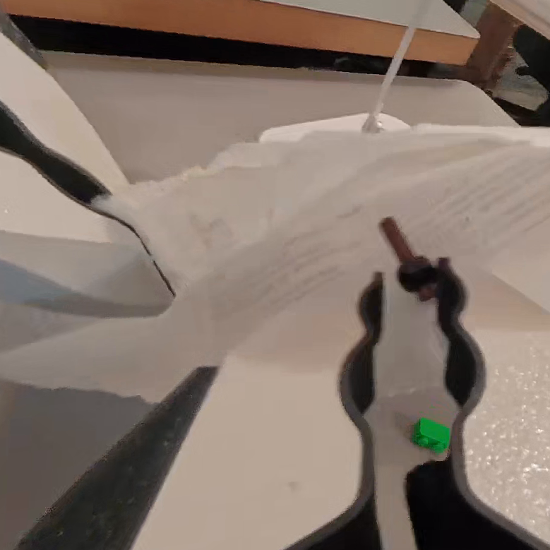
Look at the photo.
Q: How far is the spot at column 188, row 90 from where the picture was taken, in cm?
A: 41.7cm
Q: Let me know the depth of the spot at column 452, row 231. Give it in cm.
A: 11.6cm
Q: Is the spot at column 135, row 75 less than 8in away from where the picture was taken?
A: no
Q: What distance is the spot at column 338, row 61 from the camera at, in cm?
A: 54.1cm
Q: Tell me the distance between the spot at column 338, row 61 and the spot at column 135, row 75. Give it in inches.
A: 8.3in
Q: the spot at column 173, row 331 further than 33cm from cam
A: no
